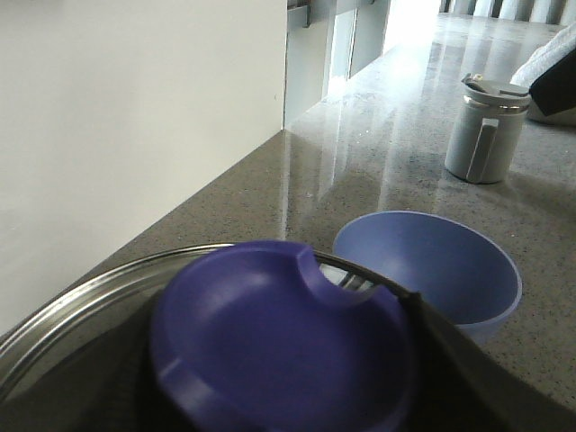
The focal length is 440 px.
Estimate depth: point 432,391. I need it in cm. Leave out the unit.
8.3
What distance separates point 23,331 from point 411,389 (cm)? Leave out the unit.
12.5
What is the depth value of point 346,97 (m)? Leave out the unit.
0.932
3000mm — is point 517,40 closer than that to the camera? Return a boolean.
True
